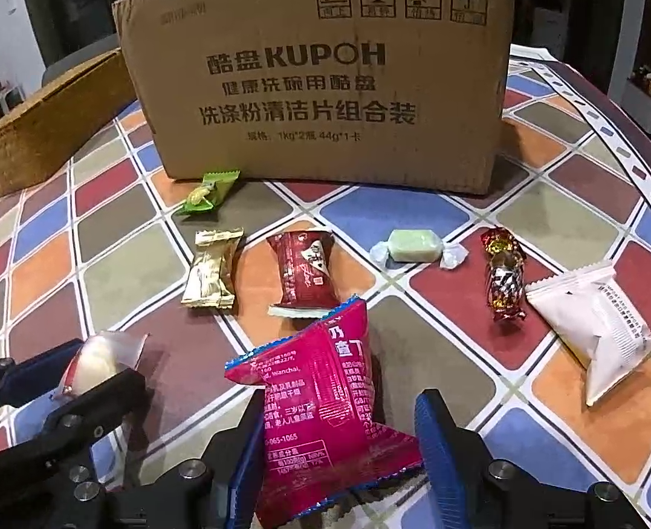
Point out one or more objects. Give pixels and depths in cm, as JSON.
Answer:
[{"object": "white packet", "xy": [600, 335], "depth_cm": 11.5}, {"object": "foil candy", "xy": [503, 275], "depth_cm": 15.1}, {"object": "pale green sweet", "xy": [413, 247], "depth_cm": 18.0}, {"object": "pink snack bag", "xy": [322, 414], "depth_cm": 9.7}]

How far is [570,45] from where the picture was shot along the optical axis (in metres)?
2.322

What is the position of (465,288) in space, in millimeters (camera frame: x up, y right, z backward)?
(-11, 67, -171)

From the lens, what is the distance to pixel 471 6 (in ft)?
0.438

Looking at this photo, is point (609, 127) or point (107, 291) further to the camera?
point (609, 127)

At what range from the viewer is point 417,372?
14.4cm

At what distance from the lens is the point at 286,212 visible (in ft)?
0.746

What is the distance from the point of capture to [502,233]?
0.173 metres

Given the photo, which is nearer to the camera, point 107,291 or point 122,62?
point 107,291

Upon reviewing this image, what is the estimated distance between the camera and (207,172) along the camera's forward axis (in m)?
0.256

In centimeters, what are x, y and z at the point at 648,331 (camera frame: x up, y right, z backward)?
(-2.4, 13.0, -10.7)

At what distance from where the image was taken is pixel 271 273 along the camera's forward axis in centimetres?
19.3

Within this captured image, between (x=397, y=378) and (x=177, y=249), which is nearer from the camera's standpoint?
(x=397, y=378)

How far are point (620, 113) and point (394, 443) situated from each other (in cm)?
45.5

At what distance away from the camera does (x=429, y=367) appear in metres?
0.145

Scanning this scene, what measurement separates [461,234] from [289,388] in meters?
0.138

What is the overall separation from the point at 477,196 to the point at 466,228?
0.034m

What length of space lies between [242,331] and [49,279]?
17.6cm
